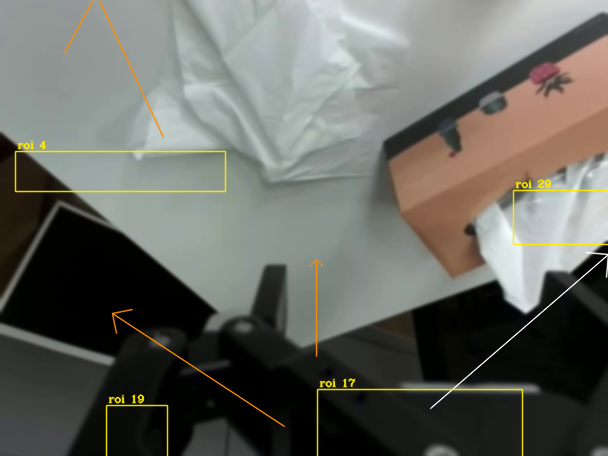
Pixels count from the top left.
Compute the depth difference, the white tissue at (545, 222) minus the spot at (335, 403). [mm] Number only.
325

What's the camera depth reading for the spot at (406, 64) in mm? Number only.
459

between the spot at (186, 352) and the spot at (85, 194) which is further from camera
spot at (85, 194)

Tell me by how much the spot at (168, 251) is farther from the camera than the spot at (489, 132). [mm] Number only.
218

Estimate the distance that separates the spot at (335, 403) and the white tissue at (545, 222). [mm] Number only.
387

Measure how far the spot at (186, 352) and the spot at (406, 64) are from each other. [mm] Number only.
417

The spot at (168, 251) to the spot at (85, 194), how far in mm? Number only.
125

